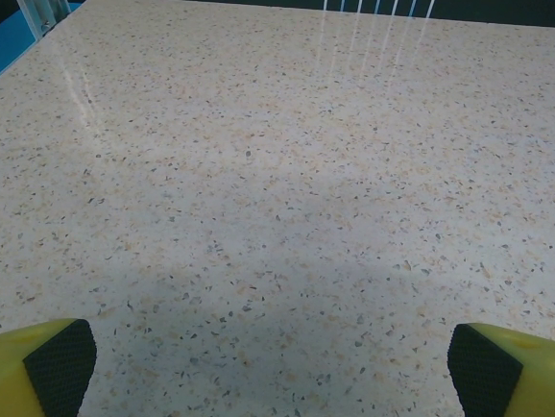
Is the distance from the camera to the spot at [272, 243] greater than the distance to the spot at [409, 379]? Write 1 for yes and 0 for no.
1
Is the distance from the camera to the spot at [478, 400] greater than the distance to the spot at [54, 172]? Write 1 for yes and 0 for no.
0
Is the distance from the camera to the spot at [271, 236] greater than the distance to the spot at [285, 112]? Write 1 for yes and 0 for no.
0
